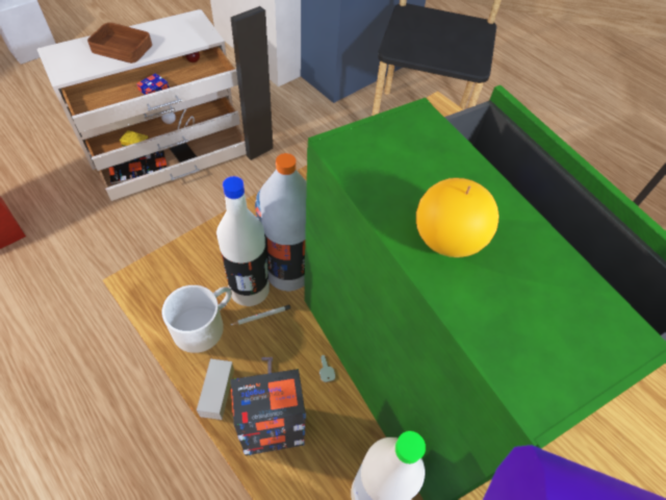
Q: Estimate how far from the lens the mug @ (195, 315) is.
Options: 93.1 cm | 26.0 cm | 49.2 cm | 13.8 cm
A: 93.1 cm
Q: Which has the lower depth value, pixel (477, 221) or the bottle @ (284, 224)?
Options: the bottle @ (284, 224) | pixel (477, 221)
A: pixel (477, 221)
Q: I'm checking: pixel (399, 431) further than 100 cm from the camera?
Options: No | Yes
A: No
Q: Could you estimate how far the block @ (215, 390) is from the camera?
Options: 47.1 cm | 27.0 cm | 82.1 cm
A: 82.1 cm
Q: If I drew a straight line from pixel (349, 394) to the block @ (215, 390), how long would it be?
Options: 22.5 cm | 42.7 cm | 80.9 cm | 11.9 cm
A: 22.5 cm
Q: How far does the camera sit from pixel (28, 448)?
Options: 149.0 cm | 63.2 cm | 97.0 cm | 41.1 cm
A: 149.0 cm
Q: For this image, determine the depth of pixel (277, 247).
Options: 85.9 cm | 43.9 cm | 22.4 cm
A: 85.9 cm
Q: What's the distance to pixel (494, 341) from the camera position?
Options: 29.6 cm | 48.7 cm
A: 48.7 cm
